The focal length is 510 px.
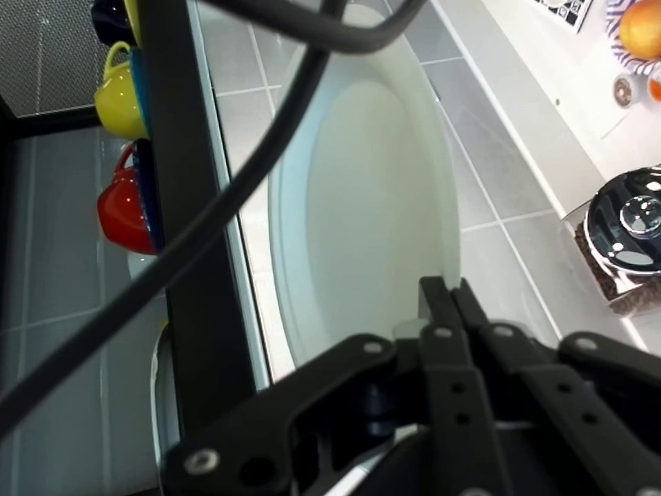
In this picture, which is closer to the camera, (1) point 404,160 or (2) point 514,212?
(1) point 404,160

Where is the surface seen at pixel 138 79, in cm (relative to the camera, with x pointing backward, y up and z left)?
(-55.2, 17.9, 20.4)

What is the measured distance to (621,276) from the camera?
59.8 cm

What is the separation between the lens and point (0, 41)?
41.24 inches

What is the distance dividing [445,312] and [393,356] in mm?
28

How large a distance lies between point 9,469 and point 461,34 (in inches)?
42.34

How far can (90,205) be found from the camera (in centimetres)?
83.5

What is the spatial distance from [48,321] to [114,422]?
187 millimetres

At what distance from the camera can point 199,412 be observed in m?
0.323

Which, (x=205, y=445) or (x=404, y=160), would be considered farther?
(x=404, y=160)

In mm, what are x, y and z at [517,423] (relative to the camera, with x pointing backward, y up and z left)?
(-97, -34, -37)

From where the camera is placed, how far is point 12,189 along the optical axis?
2.770 ft

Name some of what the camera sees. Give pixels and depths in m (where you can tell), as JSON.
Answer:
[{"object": "yellow cup", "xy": [118, 107], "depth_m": 0.586}, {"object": "black cable", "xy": [339, 33]}, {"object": "red cup", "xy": [122, 209], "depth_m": 0.502}, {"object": "plate", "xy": [366, 207], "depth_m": 0.224}]

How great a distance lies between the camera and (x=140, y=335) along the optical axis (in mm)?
710

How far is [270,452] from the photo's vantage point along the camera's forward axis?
0.088m

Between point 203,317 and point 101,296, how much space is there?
1.506ft

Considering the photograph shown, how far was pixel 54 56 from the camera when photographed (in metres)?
1.025

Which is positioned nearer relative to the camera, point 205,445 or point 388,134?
point 205,445
